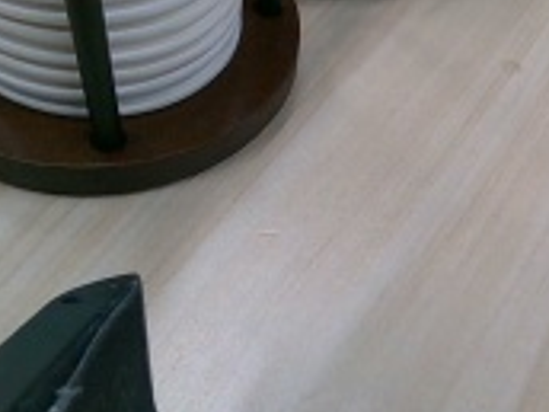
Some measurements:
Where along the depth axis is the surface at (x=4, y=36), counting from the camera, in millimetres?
about 158 mm

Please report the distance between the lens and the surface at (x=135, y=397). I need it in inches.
about 3.7 in

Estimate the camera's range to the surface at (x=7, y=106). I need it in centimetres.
about 17.3 cm

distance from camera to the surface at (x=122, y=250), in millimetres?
about 163 mm

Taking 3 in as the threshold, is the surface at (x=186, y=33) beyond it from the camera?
yes

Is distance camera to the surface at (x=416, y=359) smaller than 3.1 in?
no

